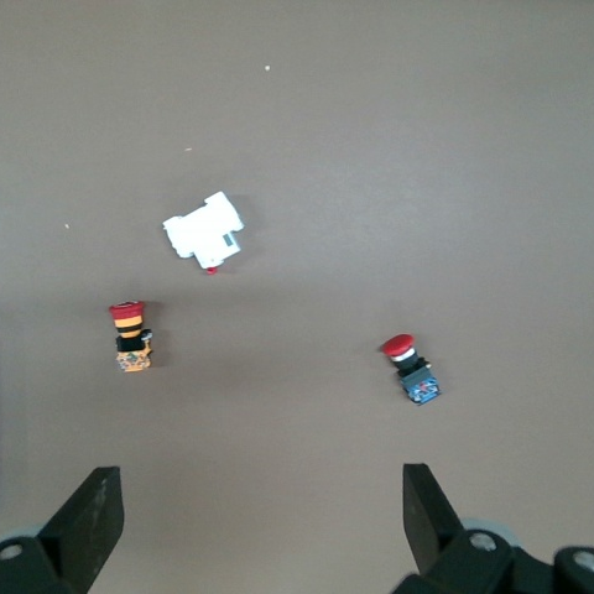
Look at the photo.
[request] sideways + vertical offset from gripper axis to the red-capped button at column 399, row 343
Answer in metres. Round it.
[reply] 0.14 metres right, then 0.04 metres down
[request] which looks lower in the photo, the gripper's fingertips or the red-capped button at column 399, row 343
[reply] the gripper's fingertips
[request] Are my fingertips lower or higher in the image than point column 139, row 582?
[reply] higher
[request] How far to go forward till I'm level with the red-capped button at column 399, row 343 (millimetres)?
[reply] roughly 389 millimetres
